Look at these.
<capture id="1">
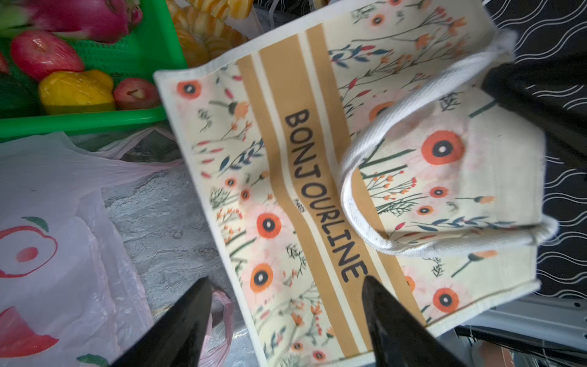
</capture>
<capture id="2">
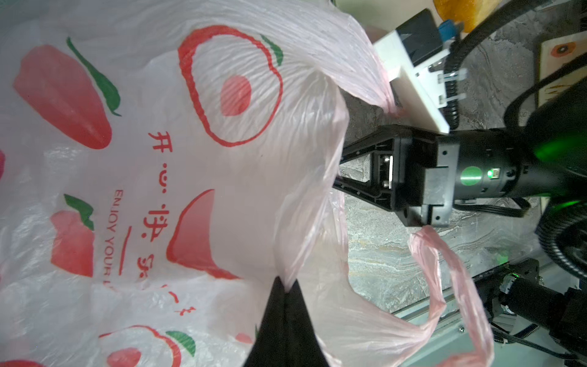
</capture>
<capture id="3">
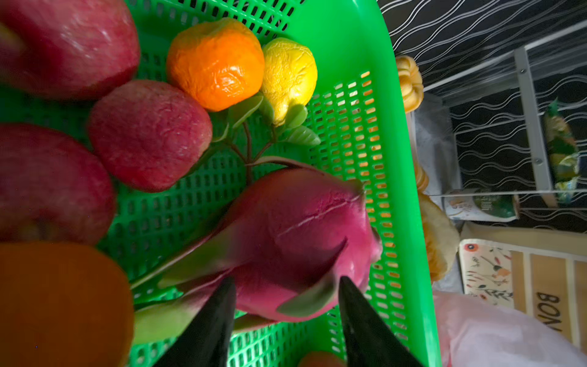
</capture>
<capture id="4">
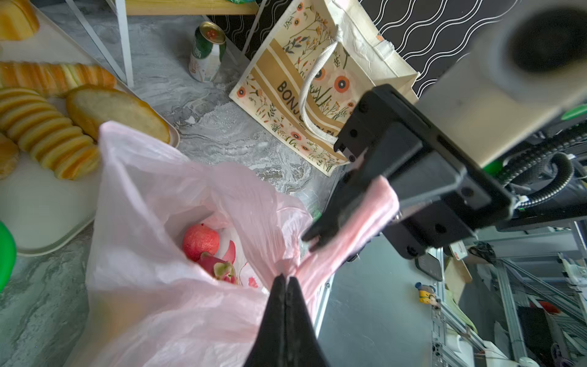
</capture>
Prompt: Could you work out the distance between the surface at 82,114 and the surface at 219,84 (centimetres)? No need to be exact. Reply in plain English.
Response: roughly 29cm

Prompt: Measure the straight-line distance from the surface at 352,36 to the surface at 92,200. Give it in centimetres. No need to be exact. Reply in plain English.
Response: About 61cm apart.

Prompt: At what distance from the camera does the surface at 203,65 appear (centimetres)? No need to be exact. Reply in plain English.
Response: Roughly 46cm from the viewpoint.

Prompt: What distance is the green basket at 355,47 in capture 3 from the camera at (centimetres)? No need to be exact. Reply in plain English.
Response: I'd say 17cm.

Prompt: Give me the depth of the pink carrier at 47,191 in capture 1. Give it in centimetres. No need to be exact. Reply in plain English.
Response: Approximately 25cm.

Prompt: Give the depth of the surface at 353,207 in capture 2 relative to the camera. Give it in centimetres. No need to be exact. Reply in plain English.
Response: It's 28cm away.

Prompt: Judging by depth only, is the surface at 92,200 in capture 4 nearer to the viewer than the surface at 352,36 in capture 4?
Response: yes

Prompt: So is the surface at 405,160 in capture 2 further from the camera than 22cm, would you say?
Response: no

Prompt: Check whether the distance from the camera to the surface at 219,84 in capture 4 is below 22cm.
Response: no

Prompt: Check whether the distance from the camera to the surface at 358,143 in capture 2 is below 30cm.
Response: yes

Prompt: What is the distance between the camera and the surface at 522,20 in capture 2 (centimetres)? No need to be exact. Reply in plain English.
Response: It's 37cm away.

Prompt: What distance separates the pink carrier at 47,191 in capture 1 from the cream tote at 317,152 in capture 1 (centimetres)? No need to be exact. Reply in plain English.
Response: About 33cm apart.

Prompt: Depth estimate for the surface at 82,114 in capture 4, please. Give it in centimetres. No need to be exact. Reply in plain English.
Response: It's about 32cm away.

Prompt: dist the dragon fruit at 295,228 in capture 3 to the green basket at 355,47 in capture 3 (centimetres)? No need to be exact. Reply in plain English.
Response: Straight line: 15cm.

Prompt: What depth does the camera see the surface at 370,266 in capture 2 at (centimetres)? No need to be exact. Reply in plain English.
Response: Roughly 30cm from the viewpoint.

